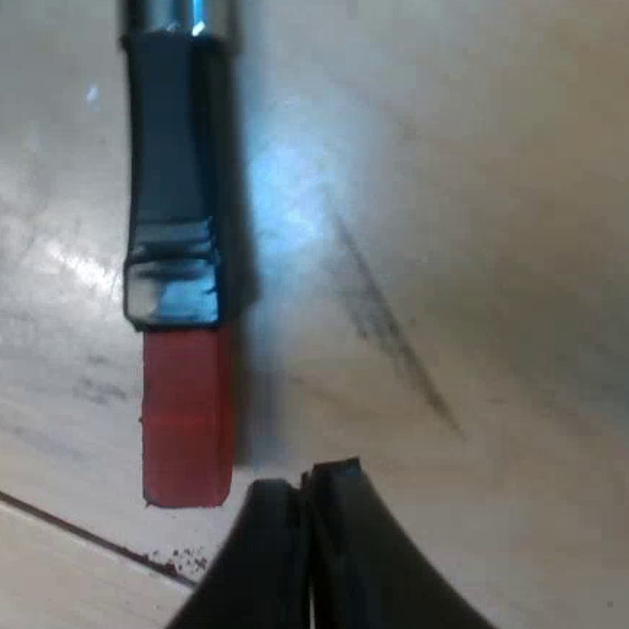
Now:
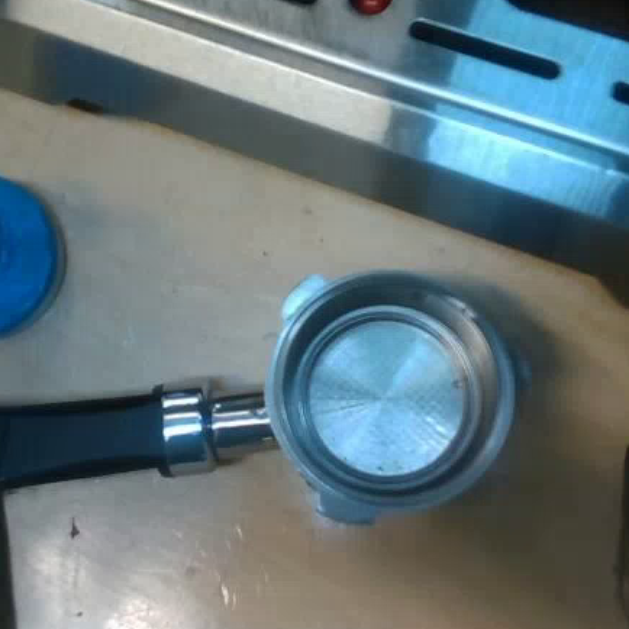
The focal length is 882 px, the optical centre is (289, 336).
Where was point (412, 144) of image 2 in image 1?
out of view
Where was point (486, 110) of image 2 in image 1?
out of view
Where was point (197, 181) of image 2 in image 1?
out of view
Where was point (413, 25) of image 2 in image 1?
out of view
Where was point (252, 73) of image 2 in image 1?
out of view
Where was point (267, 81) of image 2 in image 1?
out of view
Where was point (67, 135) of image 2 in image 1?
out of view
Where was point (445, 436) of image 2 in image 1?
out of view
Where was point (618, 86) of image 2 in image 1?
out of view
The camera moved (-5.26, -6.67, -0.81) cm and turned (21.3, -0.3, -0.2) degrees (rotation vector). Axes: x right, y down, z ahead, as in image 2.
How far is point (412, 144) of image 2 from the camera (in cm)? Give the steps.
In image 1: out of view, so can't triangulate
Depth ~ 21.3 cm
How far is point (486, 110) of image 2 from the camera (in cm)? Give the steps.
In image 1: out of view, so can't triangulate
Depth ~ 20.7 cm
